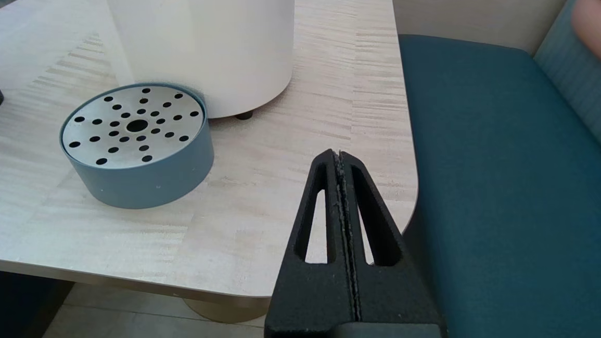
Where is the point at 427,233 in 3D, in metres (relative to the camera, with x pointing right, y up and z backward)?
(0.231, -0.119, -0.605)

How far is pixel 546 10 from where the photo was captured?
43.61 inches

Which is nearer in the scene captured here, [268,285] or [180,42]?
[268,285]

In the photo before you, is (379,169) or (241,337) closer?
(379,169)

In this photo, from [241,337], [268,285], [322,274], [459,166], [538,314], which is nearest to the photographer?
[322,274]

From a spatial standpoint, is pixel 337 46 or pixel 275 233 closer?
pixel 275 233

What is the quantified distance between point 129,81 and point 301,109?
0.187 metres

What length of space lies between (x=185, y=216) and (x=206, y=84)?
13.2 centimetres

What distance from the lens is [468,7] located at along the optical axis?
1160mm

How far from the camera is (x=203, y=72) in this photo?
0.323 meters

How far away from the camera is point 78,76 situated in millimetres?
429

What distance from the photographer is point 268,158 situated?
0.340 metres

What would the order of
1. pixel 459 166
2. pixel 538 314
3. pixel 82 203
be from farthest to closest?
pixel 459 166 > pixel 538 314 > pixel 82 203

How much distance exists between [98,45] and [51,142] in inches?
8.43

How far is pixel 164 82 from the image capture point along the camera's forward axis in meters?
0.339

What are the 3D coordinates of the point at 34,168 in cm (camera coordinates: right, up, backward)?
(-25.2, 0.0, -31.8)

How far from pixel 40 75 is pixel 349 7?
0.492 metres

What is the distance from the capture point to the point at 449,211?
2.036 ft

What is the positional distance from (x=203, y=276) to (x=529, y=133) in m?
0.828

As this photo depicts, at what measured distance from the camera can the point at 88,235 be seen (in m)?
0.271

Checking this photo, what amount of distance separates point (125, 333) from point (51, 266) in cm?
80.9

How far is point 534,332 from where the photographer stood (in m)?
0.467

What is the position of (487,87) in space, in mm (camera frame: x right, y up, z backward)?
(514, 224, -914)
